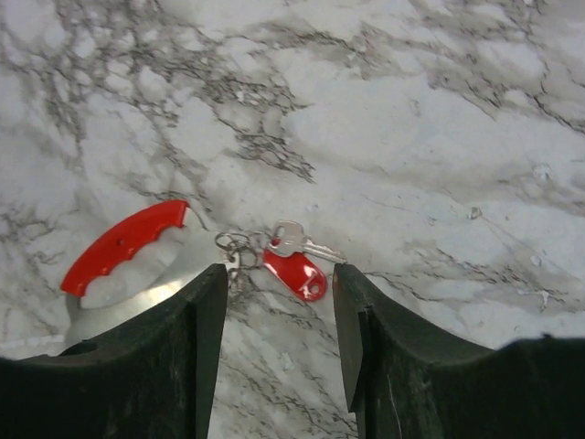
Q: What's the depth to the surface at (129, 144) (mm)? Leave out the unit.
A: 319
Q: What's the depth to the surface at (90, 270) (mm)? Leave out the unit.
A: 296
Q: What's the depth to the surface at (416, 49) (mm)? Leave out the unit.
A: 268
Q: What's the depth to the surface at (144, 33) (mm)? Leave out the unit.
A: 343
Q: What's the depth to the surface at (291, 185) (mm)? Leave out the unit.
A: 271
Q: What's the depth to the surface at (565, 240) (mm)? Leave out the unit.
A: 216
